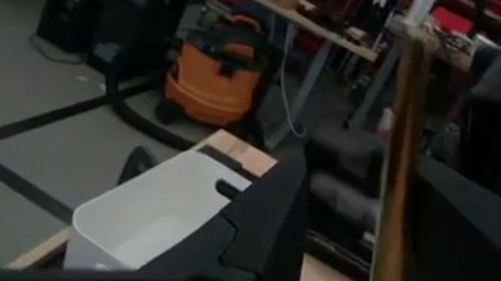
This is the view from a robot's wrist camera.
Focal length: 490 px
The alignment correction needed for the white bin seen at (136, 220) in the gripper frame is 18.7 centimetres left and 21.9 centimetres down.
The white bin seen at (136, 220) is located 41.8 centimetres from the end effector's fingertips.
